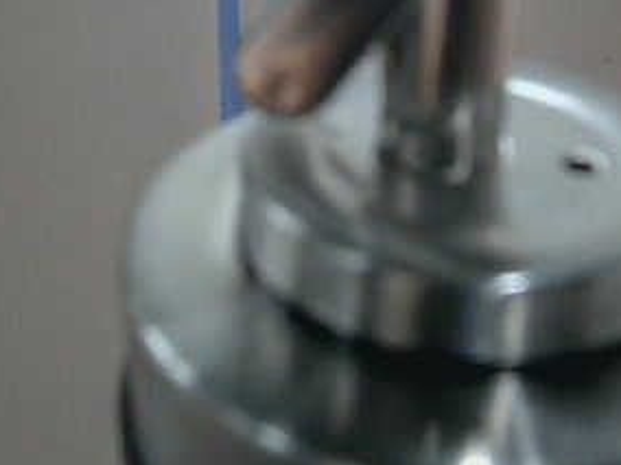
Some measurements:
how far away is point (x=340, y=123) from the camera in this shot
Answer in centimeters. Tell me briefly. Seen from the camera, point (x=340, y=123) lies at a depth of 14.6 centimeters.
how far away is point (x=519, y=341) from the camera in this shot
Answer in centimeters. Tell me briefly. Seen from the camera, point (x=519, y=341) lies at a depth of 12.8 centimeters.
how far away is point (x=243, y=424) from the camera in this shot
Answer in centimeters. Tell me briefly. Seen from the camera, point (x=243, y=424) lies at a depth of 13.2 centimeters.
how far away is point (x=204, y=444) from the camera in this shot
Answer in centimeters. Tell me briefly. Seen from the camera, point (x=204, y=444) lies at a depth of 13.6 centimeters.
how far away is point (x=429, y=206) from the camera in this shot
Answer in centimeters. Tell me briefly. Seen from the camera, point (x=429, y=206) lies at a depth of 13.5 centimeters.
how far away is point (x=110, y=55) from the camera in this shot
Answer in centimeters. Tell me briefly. Seen from the camera, point (x=110, y=55) lies at a depth of 45.5 centimeters.
